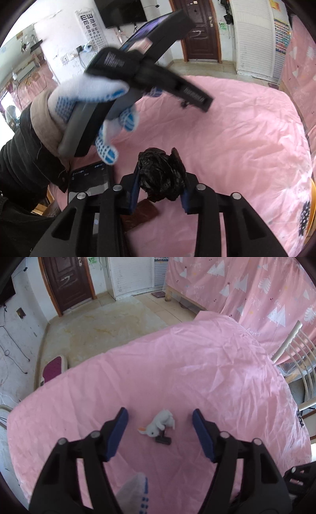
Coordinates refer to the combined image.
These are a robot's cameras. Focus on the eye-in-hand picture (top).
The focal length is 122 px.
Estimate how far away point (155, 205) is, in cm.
11.6
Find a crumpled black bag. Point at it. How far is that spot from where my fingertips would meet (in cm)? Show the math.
Where the fingertips would meet: pixel (159, 168), depth ≈ 12.9 cm
Crumpled black bag: pixel (160, 178), depth ≈ 9.3 cm
Ahead = object depth - fingertip depth = 9.3 - 12.9 = -3.6 cm
Right of the fingertips ≈ 0.1 cm
Down from the fingertips ≈ -0.2 cm
Straight-line distance = √(ahead² + right² + down²) = √((-3.6)² + 0.1² + (-0.2)²) = 3.6 cm
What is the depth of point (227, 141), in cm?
14.2
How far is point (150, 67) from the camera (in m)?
0.09
